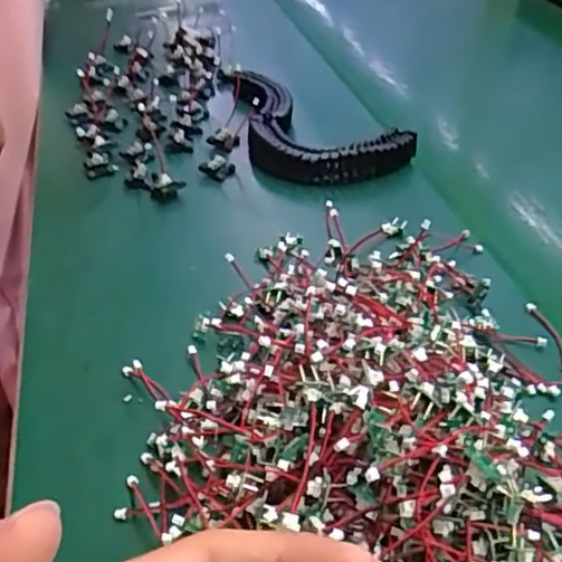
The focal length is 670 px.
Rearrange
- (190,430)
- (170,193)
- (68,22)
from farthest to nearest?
1. (68,22)
2. (170,193)
3. (190,430)

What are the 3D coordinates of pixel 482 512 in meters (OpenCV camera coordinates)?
(0.081, 0.093, 0.269)

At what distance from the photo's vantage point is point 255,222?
18.99 inches

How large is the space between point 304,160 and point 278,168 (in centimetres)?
2.6

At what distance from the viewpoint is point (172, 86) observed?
2.255 feet

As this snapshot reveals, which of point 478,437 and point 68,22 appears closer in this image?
point 478,437

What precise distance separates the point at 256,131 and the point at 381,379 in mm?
319

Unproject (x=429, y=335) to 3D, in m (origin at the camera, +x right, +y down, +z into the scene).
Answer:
(0.072, 0.027, 0.327)

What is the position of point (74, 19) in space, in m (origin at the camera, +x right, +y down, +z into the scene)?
(-0.296, -0.372, 0.971)

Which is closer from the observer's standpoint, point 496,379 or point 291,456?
point 291,456

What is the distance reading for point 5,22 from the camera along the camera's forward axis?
0.629 m

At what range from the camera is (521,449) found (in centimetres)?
27.7

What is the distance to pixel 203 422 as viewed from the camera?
31.2 cm

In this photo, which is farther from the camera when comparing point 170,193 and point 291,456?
point 170,193

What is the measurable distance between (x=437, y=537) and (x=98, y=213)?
0.370 m

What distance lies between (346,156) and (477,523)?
31.6cm

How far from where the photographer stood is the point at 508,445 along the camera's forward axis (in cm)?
27.7

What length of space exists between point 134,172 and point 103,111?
12.6 centimetres

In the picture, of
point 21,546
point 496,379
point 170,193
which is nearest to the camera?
point 21,546

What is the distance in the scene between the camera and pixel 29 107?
662mm

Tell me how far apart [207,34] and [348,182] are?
12.06 inches

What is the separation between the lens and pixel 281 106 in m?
0.586

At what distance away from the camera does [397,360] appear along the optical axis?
303mm
